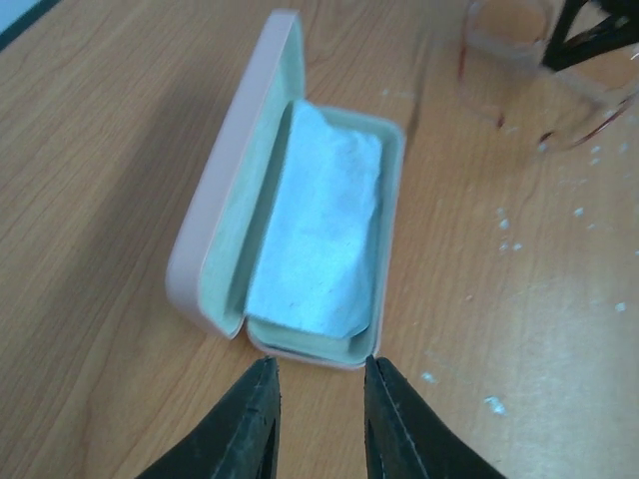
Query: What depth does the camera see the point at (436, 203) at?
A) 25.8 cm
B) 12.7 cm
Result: A
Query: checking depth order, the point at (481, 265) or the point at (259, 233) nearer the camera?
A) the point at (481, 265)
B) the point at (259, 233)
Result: B
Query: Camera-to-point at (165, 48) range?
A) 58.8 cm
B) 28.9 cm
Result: B
